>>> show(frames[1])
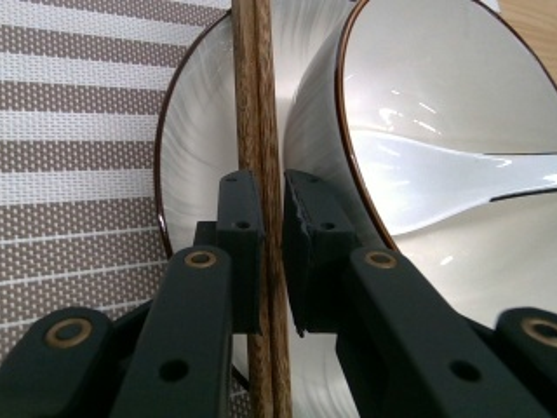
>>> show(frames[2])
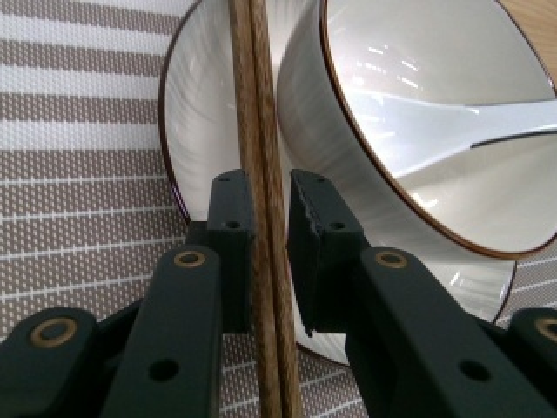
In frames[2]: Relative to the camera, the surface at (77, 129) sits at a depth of 13.5 cm.
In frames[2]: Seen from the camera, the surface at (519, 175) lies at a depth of 16.0 cm.
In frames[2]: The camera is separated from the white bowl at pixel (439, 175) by 17.6 cm.
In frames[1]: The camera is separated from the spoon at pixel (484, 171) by 14.7 cm.
